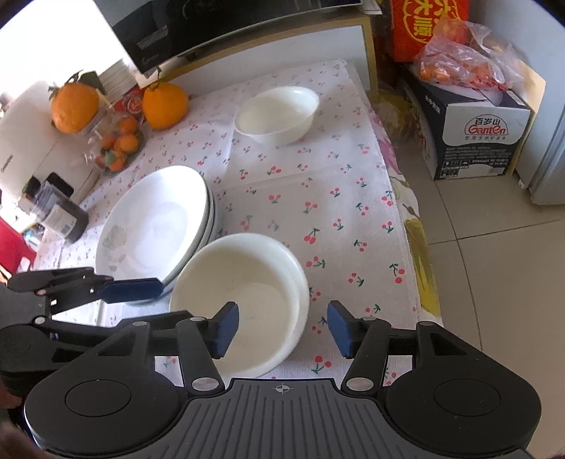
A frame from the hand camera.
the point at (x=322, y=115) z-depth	0.345 meters
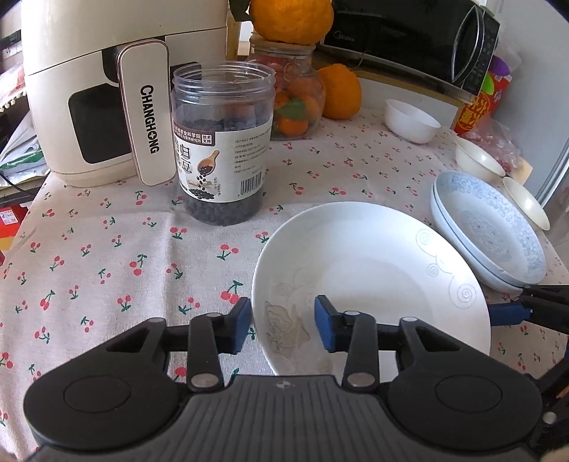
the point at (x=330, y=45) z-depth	0.361 meters
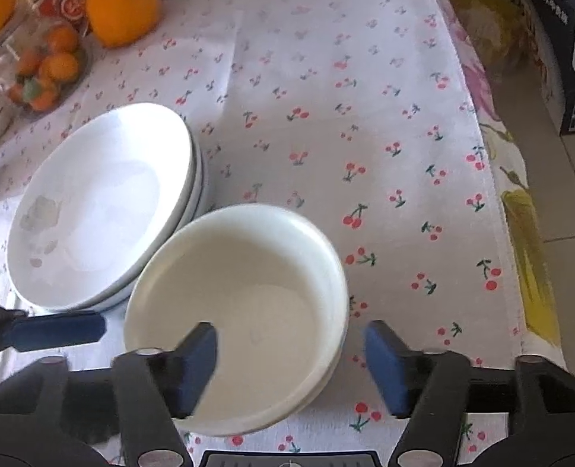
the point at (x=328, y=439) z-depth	0.212 meters
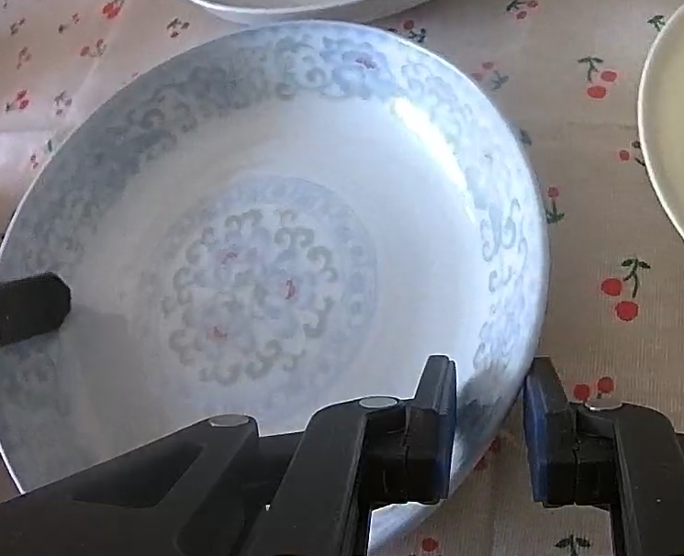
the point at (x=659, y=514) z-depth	0.065 meters
